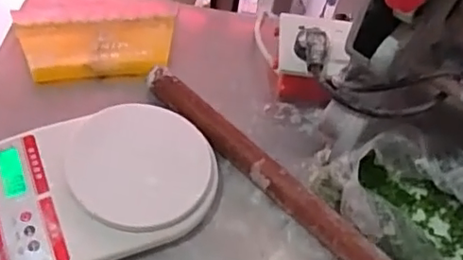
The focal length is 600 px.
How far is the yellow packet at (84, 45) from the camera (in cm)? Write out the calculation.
Edges: (20, 48), (172, 43)
Real span: about 17.5 cm
Span in the image = sqrt((172 - 20)^2 + (48 - 43)^2) = 152 px
Depth = focal length * real span / span in the image = 600 * 17.5 / 152 = 69.1 cm
